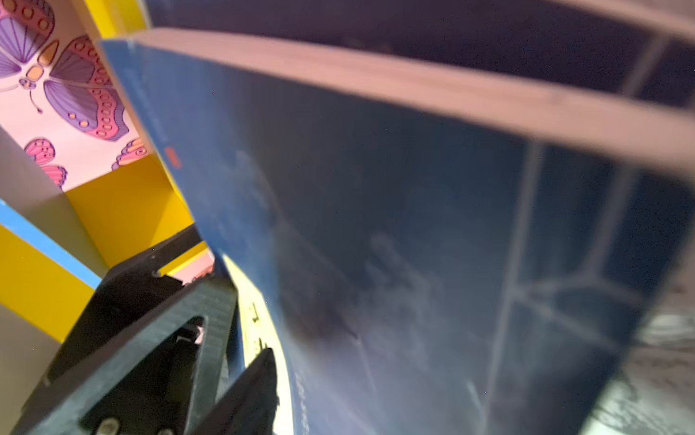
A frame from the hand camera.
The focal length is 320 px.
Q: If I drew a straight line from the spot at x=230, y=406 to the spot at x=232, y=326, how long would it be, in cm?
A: ~8.5 cm
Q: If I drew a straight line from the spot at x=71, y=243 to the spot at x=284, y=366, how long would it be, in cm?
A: ~37.5 cm
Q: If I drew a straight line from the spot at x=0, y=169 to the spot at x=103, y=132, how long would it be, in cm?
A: ~36.2 cm
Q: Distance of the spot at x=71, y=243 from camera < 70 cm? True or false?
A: True
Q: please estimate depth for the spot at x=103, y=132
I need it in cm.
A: ~62.5 cm
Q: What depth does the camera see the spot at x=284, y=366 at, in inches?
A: ~5.6 in
